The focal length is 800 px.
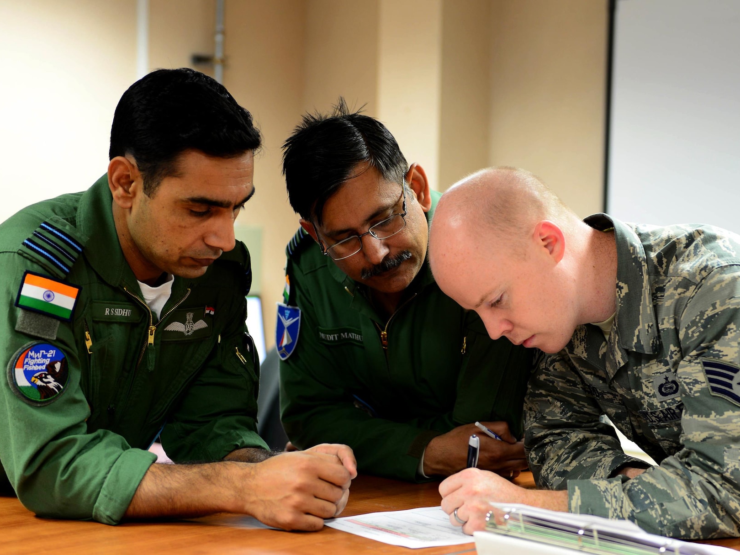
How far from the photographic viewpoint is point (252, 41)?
16.8ft

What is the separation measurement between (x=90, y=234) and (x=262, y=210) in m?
3.47

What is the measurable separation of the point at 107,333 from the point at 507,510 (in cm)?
97

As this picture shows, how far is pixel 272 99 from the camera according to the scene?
17.2 feet

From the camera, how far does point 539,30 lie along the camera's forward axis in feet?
15.0

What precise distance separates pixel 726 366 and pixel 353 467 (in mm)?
720

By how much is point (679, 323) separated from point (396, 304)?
872mm

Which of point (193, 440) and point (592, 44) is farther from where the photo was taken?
point (592, 44)

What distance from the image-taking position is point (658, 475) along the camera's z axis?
1.40 meters

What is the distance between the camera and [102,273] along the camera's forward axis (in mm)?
1713

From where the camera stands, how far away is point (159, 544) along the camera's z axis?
4.46 ft

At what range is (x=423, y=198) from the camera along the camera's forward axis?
87.2 inches

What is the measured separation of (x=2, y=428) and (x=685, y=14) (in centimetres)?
387

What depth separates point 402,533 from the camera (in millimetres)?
1449

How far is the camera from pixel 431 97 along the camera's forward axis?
14.6 ft

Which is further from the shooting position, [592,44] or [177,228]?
[592,44]

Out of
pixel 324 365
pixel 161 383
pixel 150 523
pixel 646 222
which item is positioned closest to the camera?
pixel 150 523

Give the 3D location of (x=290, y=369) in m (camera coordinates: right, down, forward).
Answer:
(-0.22, 0.26, 2.28)

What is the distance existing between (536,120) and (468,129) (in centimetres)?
40

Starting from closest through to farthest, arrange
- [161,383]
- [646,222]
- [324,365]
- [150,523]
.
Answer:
[150,523] < [161,383] < [324,365] < [646,222]

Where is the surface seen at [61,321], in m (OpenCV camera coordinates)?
(-0.61, 0.09, 1.61)

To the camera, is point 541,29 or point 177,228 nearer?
point 177,228

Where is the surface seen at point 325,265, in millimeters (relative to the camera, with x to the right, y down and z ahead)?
(-126, -35, 2294)
